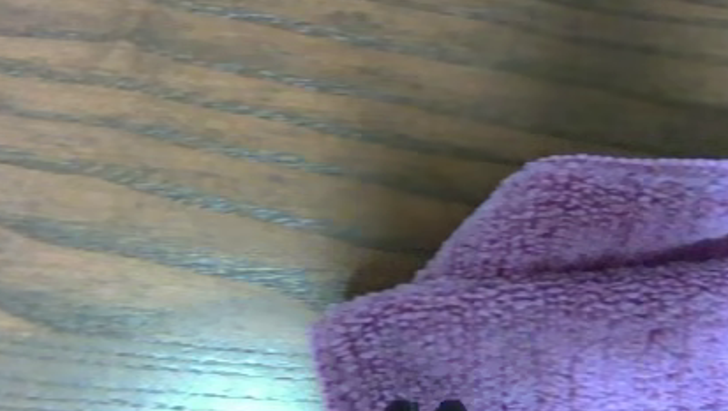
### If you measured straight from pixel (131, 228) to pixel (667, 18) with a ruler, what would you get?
About 13.9cm apart.

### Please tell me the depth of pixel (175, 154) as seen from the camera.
Estimated at 14.1cm.

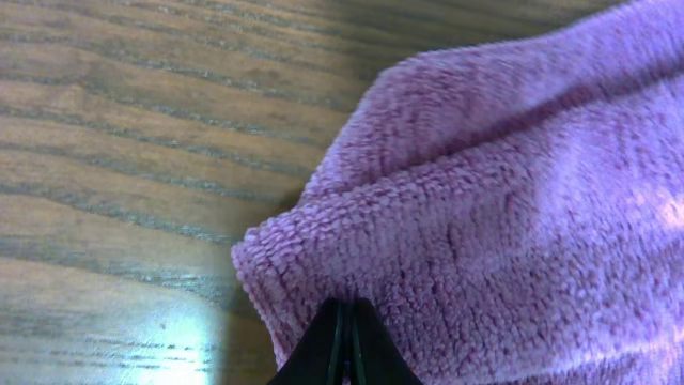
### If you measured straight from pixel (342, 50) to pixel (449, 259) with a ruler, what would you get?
About 7.1cm apart.

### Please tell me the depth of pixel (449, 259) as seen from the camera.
Estimated at 9.6cm.

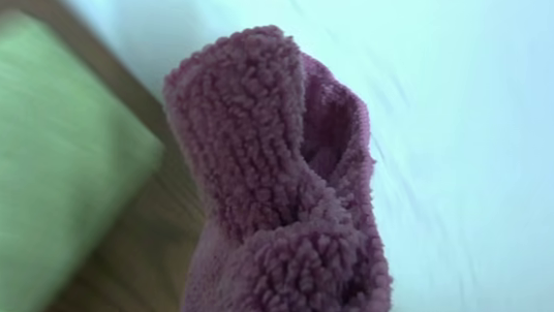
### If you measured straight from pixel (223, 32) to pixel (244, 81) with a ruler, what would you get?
About 21.2cm apart.

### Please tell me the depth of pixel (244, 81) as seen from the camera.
Estimated at 7.7cm.

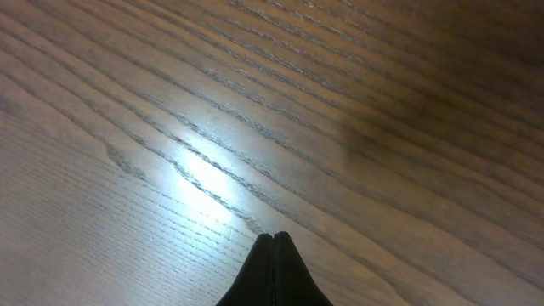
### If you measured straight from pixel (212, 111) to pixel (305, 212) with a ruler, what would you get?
About 7.1cm apart.

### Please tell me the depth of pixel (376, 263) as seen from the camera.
Estimated at 14.5cm.

